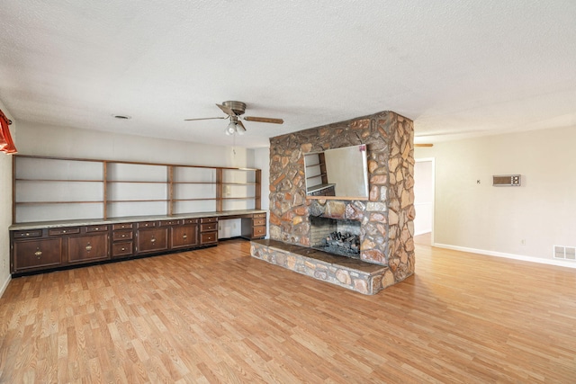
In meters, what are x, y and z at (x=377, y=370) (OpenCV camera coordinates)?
(0.71, 1.42, 2.14)

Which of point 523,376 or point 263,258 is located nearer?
point 523,376

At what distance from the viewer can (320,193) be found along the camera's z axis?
190 inches

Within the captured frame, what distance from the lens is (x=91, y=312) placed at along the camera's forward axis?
122 inches

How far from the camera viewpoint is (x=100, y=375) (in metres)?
2.06

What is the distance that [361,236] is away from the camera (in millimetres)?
4168

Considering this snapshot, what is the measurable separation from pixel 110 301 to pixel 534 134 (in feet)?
25.0

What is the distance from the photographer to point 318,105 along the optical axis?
11.8 ft

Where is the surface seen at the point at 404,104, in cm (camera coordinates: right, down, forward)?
(151, -113, 351)

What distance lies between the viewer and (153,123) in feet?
15.4

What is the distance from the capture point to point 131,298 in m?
3.51

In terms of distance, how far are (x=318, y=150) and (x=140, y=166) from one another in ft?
13.1

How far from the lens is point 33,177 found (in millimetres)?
4828

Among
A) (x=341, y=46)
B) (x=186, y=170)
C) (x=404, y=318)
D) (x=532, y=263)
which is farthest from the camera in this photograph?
(x=186, y=170)

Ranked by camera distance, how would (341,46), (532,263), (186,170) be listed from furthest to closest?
(186,170) → (532,263) → (341,46)

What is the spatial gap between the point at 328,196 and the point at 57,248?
4.69m

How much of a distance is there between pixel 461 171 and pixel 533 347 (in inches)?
174

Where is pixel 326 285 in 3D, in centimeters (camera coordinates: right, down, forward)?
(57, 139, 399)

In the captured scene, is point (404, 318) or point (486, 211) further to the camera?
point (486, 211)

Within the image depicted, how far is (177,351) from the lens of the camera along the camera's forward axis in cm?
238

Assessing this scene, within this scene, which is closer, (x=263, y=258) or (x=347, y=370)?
(x=347, y=370)

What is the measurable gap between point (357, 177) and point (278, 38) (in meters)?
2.62

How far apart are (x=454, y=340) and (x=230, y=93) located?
136 inches
